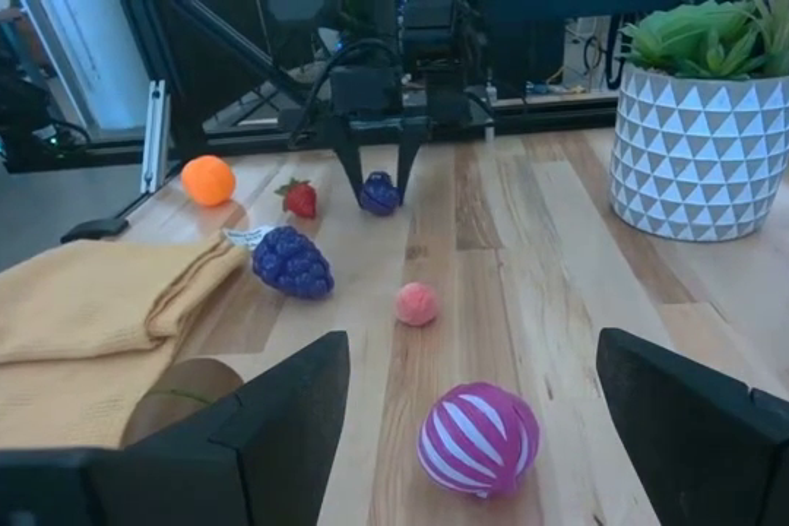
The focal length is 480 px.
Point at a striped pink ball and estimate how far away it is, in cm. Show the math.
Position in the image: (478, 436)
Edges: (428, 418), (531, 464)
Span in the image = √((531 - 428)² + (464 - 418)²) = 113 px
Actual span ≈ 4.8 cm
Distance from the camera = focal length × actual span / span in the image = 480 × 4.8 / 113 = 20.4 cm
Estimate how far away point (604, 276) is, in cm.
35.3
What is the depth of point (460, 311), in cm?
33.3
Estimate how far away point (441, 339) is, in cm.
31.1
